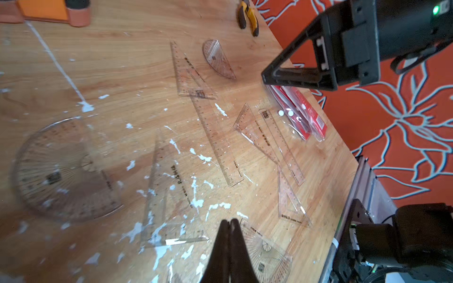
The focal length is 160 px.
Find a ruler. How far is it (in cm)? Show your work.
Position in the image: (192, 86)
Edges: (171, 47), (243, 179)
Size in the image = √((243 - 171)² + (179 - 47)²) = 150 px
Actual size ≈ 23.8 cm
Depth = focal length × actual size / size in the image = 160 × 23.8 / 150 = 25.4 cm
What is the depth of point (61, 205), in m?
0.135
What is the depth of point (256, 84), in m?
0.364
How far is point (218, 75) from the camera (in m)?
0.308
